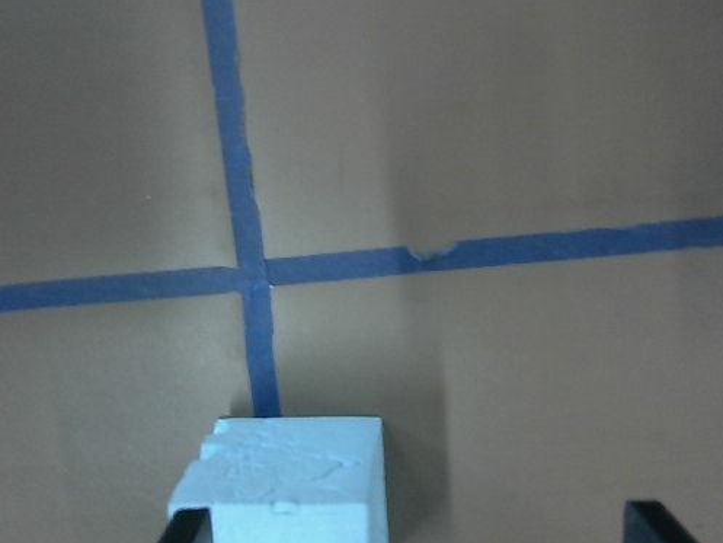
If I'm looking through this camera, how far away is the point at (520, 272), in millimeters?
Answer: About 228 mm from the camera.
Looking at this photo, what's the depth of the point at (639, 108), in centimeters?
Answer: It's roughly 21.4 cm from the lens.
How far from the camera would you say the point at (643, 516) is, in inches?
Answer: That's 5.3 in.
